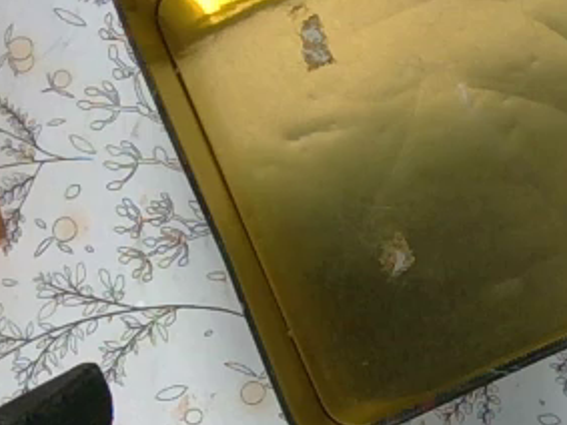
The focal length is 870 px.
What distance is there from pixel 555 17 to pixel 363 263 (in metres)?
0.103

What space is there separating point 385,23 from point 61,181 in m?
0.127

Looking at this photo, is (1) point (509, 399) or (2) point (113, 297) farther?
(2) point (113, 297)

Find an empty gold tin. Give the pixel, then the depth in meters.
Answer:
(487, 89), 0.284 meters

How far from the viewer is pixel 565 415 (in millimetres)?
267

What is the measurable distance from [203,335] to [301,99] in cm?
8.7

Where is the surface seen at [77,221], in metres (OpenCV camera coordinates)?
(-0.072, 0.004, 0.314)

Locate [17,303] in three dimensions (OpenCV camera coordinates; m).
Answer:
(-0.094, 0.033, 0.315)

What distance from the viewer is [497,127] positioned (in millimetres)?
281

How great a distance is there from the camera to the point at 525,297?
0.889 ft

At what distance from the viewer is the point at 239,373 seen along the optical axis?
0.293m

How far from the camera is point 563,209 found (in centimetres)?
27.2

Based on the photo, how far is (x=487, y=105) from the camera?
28.3 cm

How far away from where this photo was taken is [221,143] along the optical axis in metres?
0.302

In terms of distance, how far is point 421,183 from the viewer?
28.4 cm

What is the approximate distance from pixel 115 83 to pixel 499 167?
0.456 feet

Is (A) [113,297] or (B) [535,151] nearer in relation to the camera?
(B) [535,151]
